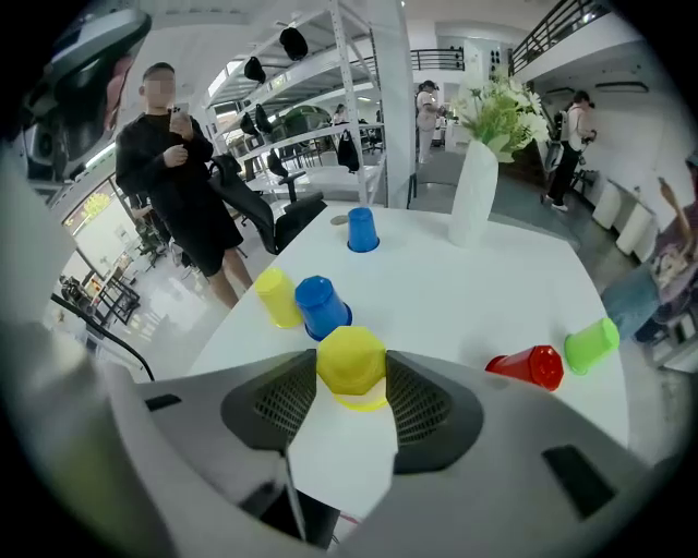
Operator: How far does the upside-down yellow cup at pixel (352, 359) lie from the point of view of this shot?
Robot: That's 10.4 centimeters.
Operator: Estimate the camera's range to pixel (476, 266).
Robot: 27.4 centimeters.
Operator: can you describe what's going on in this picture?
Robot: a gripper is holding a yellow cup over a white table, with blue, yellow, red and green cups and a vase of flowers around it. a person in black clothes stands on the left, and a few other people are in the background. it looks like a bright, open workspace with chairs and metal shelving.
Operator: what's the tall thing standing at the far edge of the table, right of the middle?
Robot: it's a white vase with white flowers and green leaves in it.
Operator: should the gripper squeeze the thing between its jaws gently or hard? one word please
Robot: gently
